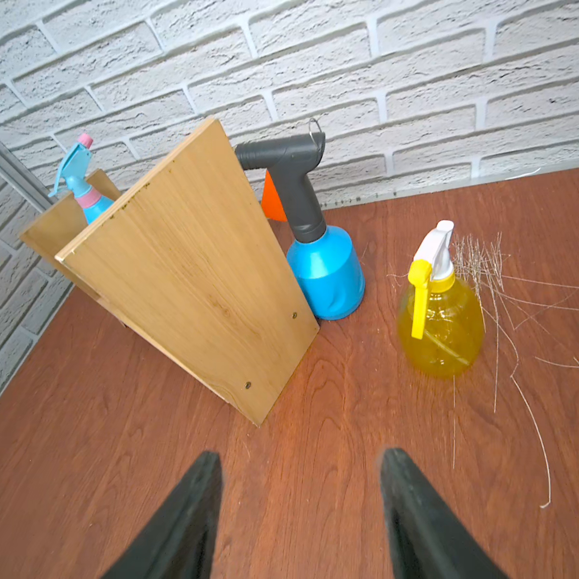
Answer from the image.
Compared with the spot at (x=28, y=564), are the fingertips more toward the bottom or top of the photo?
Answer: The fingertips are closer to the top edge than the spot at (x=28, y=564).
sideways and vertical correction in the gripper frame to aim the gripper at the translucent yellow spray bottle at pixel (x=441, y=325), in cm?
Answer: It's 13.5 centimeters right and 9.2 centimeters down.
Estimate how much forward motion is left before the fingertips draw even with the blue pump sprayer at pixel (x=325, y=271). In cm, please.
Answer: Roughly 30.7 centimeters.
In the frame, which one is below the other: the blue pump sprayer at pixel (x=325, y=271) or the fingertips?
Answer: The fingertips appear below the blue pump sprayer at pixel (x=325, y=271) in the frame.
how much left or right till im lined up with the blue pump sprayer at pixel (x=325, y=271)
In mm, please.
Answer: Approximately 24 millimeters right.
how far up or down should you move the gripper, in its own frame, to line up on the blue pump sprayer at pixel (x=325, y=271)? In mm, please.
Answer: It's 79 millimeters down.
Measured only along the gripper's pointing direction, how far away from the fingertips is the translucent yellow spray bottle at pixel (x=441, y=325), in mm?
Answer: 213 millimeters.
